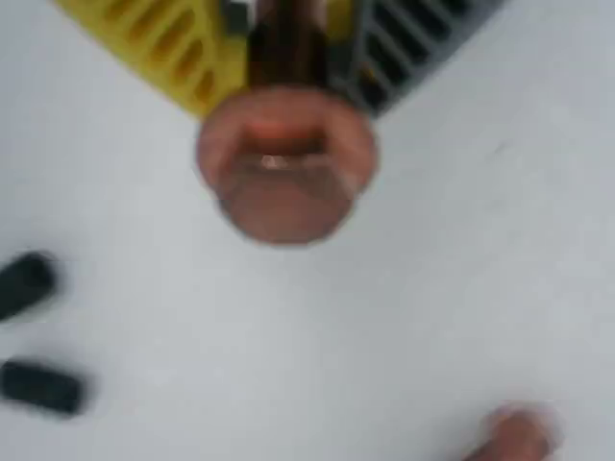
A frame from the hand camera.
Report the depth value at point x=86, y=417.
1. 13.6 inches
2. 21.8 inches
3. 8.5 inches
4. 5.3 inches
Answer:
3. 8.5 inches
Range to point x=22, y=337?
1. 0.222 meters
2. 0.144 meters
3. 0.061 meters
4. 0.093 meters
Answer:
1. 0.222 meters
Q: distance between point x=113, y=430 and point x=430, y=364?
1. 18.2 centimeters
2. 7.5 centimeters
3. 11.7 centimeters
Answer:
1. 18.2 centimeters
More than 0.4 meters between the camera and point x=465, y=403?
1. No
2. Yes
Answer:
1. No
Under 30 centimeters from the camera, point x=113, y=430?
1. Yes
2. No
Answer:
1. Yes
